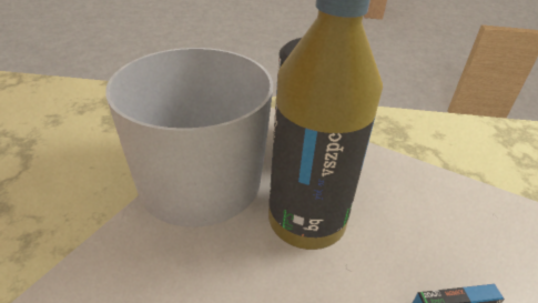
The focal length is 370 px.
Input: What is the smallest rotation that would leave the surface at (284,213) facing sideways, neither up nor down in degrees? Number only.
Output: 0
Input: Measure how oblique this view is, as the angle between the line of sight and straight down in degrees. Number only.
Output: 50
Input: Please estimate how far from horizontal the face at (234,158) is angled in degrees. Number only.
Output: 87
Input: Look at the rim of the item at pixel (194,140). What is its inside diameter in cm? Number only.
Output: 11.8
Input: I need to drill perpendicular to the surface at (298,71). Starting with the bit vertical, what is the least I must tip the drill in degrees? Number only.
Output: 61
